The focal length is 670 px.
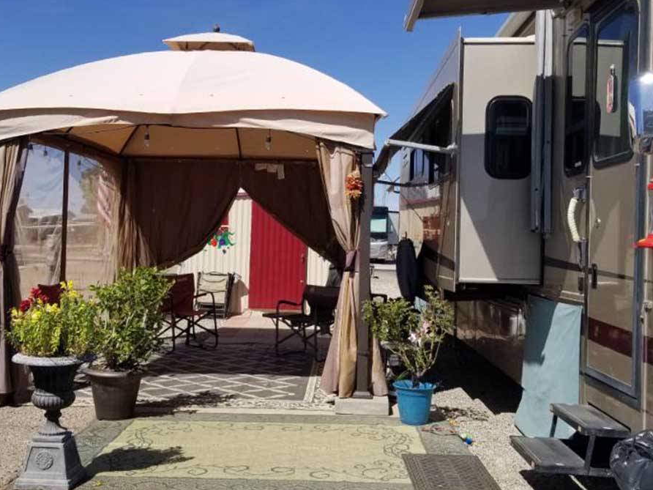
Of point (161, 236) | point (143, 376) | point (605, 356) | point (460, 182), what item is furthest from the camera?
point (161, 236)

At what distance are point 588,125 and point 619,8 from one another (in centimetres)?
67

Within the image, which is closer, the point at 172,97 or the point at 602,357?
the point at 602,357

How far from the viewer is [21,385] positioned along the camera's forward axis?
17.9ft

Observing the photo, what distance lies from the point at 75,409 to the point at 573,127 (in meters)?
4.37

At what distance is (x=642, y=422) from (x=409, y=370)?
2.11 m

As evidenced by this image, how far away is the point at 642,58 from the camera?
3.37 meters

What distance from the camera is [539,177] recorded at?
4683 millimetres

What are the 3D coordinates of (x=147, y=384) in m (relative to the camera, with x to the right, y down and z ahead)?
(-1.71, 1.34, 6.37)

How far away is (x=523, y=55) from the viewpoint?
198 inches

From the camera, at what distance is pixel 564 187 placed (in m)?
4.43

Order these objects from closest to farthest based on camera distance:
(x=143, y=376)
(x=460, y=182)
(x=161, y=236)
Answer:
(x=460, y=182), (x=143, y=376), (x=161, y=236)

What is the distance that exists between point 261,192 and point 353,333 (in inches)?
117

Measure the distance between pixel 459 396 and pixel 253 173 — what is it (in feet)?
11.4

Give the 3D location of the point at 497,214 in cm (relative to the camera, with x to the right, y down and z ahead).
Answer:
(126, -23, 497)

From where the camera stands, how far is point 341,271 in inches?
313

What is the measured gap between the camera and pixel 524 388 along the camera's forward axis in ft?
15.7

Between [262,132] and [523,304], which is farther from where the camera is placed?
[262,132]

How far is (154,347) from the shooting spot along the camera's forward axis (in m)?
5.24

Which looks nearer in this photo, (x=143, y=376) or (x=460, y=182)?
(x=460, y=182)

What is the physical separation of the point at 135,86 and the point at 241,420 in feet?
9.38

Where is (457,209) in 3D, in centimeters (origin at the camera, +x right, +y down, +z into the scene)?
(97, -26, 499)

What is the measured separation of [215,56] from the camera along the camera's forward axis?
6.31 meters
